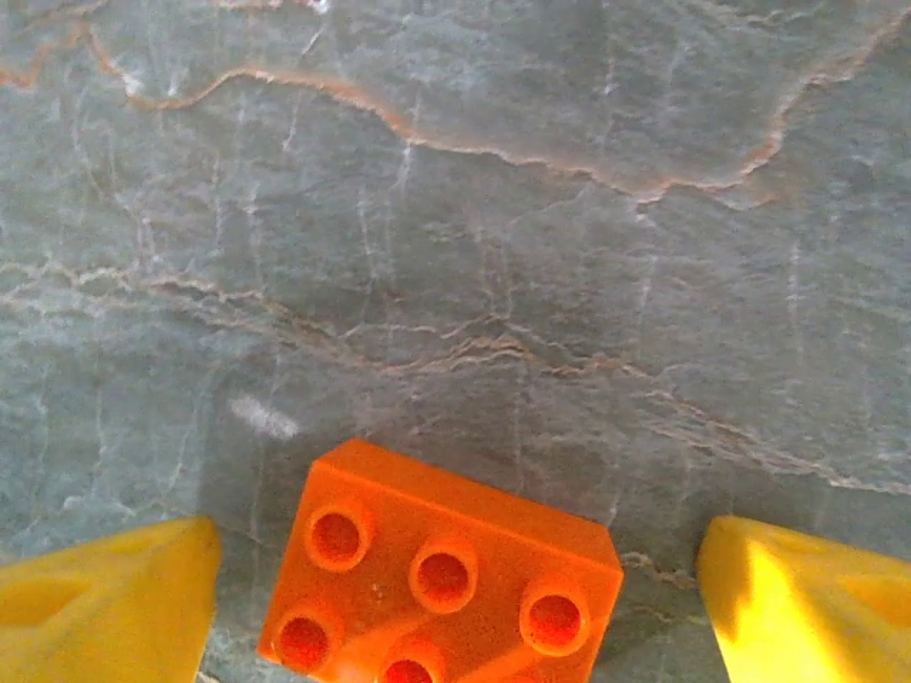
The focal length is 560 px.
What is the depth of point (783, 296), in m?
0.091
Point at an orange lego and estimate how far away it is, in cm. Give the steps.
Pixel: (422, 575)
Endpoints: (289, 542), (596, 651)
Span in pixels = sqrt((596 - 289)^2 + (651 - 542)^2) = 326 px
Real span: about 4.7 cm
Depth = focal length * real span / span in pixels = 560 * 4.7 / 326 = 8.1 cm
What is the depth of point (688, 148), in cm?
9.2
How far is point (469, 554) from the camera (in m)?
0.078
